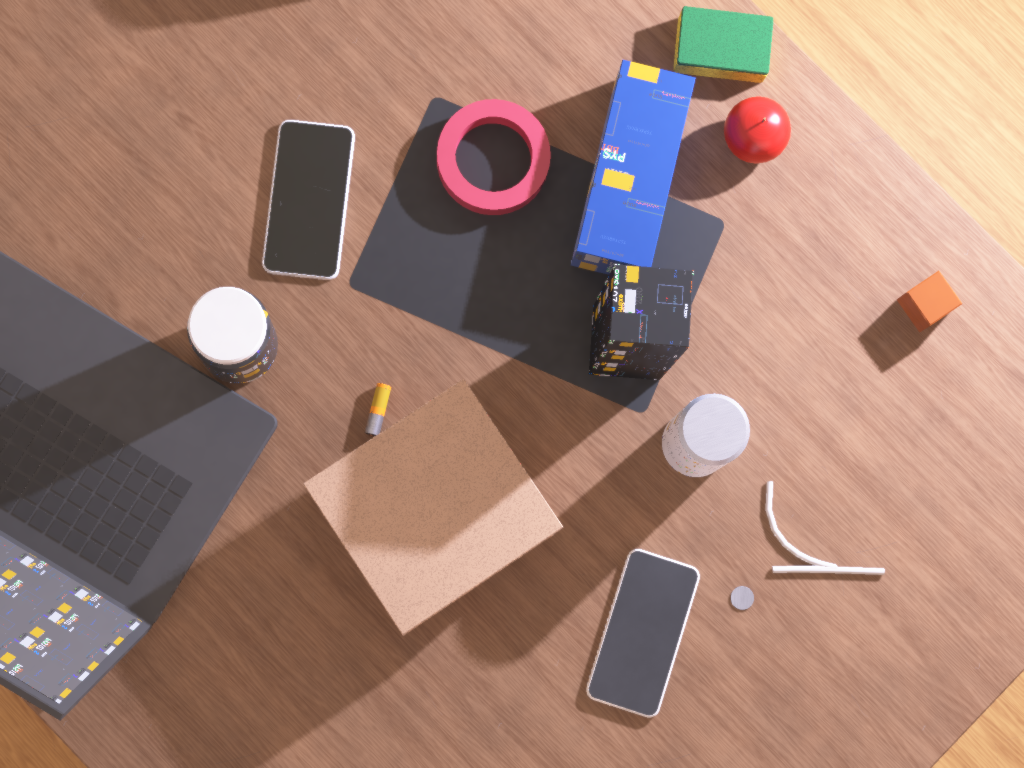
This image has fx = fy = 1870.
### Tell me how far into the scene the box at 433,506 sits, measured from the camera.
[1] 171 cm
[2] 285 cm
[1] 171 cm

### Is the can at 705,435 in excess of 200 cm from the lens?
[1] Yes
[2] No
[2] No

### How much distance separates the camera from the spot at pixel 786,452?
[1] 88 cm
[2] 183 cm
[2] 183 cm

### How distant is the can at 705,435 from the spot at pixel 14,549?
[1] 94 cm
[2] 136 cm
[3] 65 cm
[3] 65 cm

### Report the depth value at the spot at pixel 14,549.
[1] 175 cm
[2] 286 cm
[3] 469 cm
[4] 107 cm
[1] 175 cm

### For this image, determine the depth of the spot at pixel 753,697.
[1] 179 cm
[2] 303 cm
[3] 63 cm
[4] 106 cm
[1] 179 cm

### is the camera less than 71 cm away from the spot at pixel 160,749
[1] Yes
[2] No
[2] No

